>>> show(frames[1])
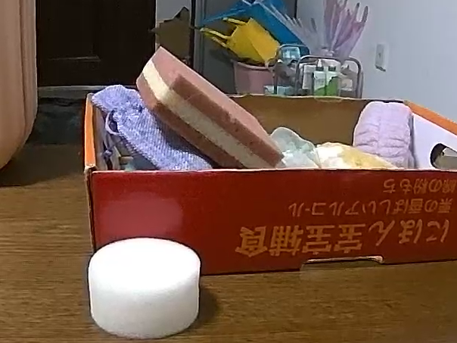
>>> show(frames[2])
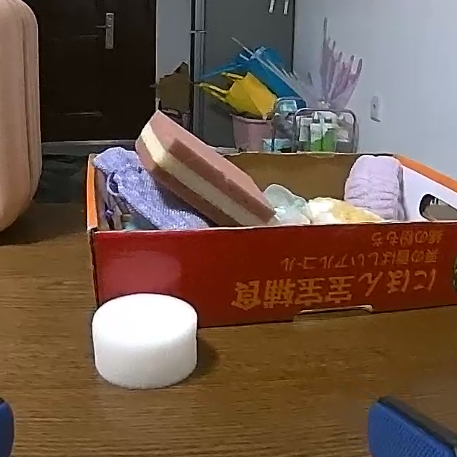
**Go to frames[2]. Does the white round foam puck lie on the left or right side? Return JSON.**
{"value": "left"}

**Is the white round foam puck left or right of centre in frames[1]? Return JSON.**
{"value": "left"}

